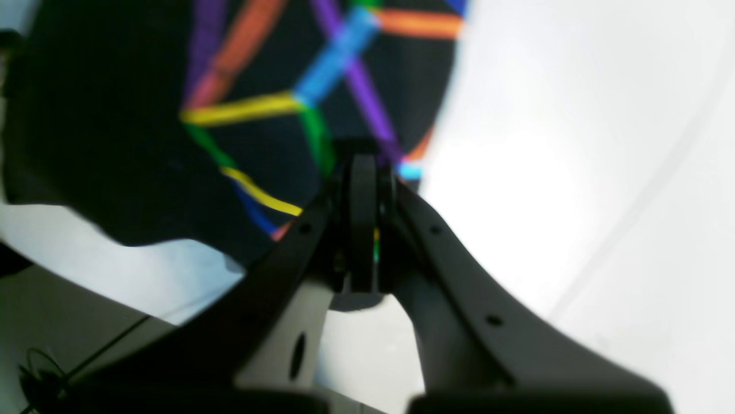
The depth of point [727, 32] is 13.3 centimeters.
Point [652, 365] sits 19.0 centimeters from the camera.
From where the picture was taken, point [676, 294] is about 17.4 centimeters away.
